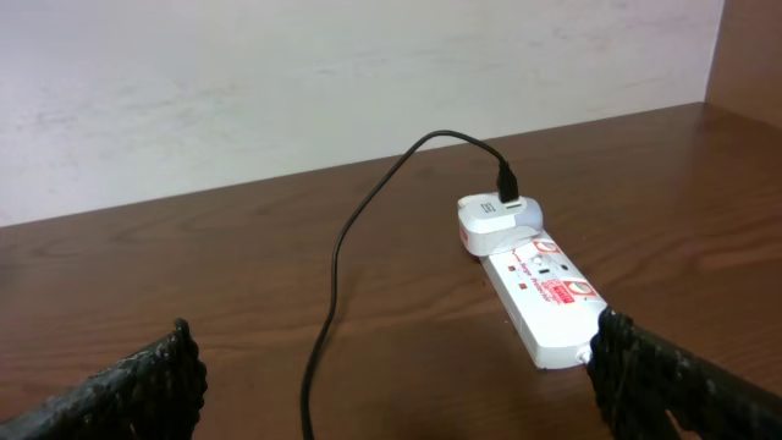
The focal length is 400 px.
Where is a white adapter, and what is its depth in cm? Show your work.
Position in the image: (497, 225)
Edges: (461, 228), (542, 217)
Span in the image = √((542 − 461)² + (228 − 217)²) = 82 px
Physical span ≈ 7.0 cm
Depth = focal length × physical span / span in the image = 400 × 7.0 / 82 = 34.1 cm
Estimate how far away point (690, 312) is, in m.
0.290
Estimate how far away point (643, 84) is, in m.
0.604
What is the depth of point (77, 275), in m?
0.467
